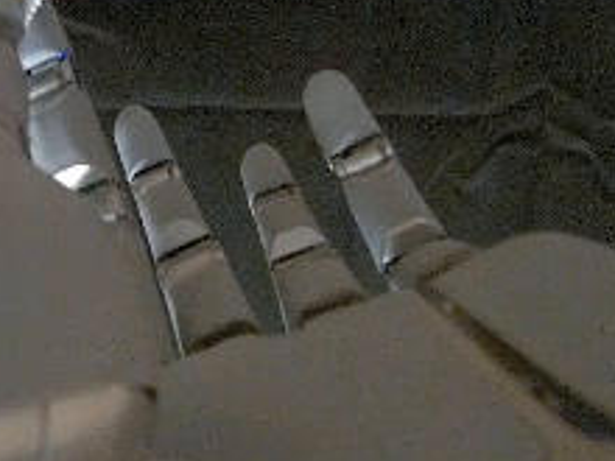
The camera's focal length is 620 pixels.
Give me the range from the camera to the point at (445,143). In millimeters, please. 430 mm
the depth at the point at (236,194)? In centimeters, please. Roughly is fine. 48 cm
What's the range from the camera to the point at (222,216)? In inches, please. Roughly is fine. 19 in
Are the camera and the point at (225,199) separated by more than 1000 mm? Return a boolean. false
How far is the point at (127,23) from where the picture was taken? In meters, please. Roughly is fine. 0.51 m
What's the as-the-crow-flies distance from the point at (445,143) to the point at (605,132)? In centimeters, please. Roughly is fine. 8 cm
